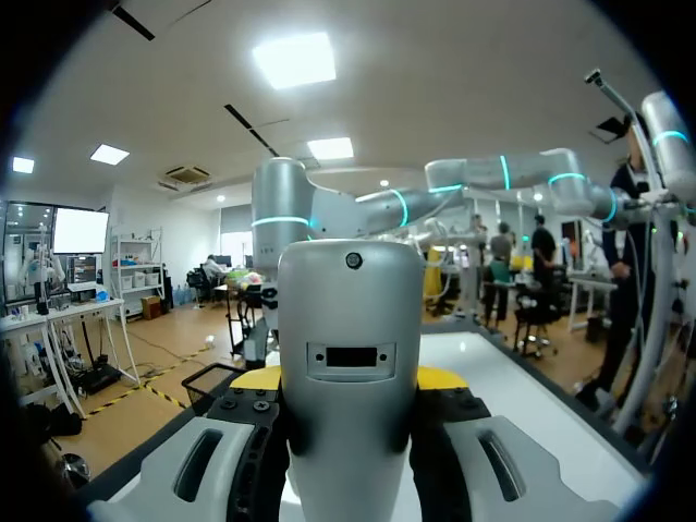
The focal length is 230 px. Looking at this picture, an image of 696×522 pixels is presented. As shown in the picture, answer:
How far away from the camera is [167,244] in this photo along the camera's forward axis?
3868 millimetres

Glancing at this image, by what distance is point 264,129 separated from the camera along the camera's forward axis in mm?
2401

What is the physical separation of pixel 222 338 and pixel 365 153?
338.2 cm

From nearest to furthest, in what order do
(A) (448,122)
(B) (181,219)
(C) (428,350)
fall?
(C) (428,350)
(A) (448,122)
(B) (181,219)

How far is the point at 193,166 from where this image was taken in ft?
9.701

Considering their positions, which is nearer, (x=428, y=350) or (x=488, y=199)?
(x=428, y=350)

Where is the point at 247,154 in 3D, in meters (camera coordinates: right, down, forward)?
(-1.531, -1.638, 3.023)

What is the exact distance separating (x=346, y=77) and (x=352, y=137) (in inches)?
48.47

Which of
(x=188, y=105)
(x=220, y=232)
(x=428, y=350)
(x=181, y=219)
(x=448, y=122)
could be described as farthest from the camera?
(x=220, y=232)

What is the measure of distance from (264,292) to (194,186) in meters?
4.953

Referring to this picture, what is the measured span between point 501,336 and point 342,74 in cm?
302.8

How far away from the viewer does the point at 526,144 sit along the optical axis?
2289 mm

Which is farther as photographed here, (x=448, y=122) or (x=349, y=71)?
(x=448, y=122)

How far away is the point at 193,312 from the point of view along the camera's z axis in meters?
3.697

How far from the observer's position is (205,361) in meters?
1.861

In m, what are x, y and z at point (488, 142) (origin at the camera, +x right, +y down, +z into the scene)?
(1.985, -1.719, 2.529)

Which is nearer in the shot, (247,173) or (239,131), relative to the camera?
(239,131)

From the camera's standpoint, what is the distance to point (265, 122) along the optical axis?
7.402 ft

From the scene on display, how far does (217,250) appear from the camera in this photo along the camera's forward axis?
17.440 feet

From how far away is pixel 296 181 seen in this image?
361 mm

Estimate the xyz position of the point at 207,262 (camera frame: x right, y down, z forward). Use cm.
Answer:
(-309.5, 0.2, 441.9)

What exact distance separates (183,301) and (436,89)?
5.805 m

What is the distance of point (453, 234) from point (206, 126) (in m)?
2.922
